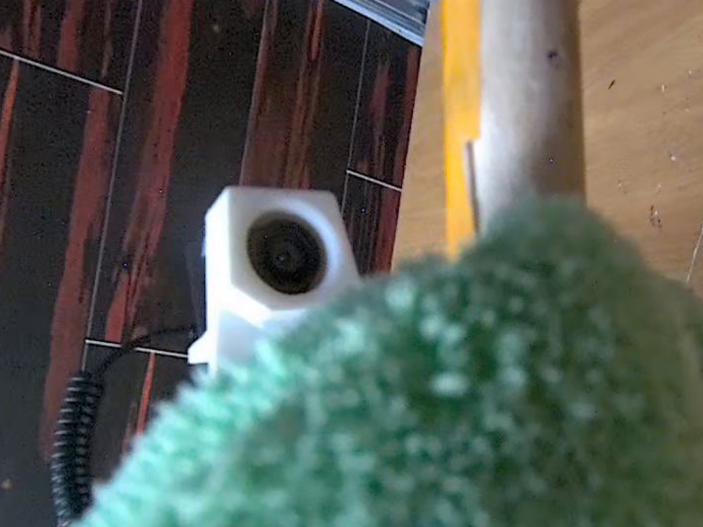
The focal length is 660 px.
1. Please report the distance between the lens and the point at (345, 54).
854 millimeters
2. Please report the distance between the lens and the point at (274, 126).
817 millimeters
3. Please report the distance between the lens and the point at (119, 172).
759 millimeters
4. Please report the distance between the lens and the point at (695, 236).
338 millimeters
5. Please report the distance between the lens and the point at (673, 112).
380 millimeters
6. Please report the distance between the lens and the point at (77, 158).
749 millimeters
